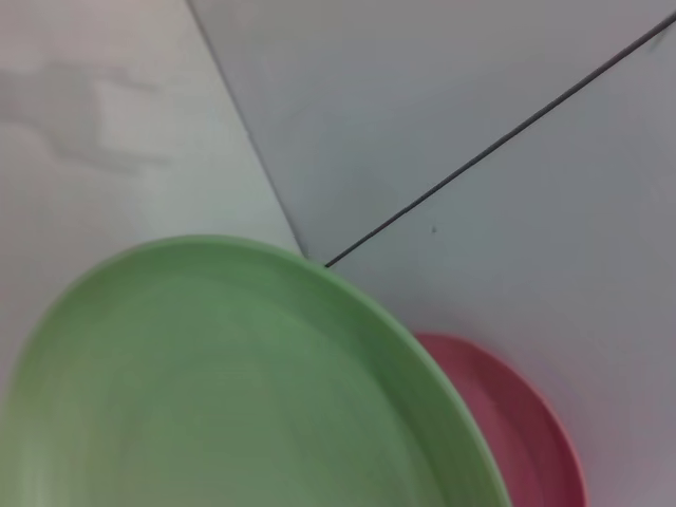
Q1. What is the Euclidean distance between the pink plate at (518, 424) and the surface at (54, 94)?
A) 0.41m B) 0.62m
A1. A)

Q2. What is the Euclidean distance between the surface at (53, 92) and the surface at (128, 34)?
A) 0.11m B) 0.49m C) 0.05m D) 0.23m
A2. A)

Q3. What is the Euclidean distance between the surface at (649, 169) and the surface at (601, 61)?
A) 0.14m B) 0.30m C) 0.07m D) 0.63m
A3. C)

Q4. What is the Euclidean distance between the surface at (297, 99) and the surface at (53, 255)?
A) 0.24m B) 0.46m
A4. A)

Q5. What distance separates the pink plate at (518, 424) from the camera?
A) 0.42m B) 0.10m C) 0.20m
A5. A)

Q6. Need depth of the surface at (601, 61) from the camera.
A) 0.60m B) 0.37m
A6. B)

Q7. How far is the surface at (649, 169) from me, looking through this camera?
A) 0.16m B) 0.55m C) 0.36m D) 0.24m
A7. C)

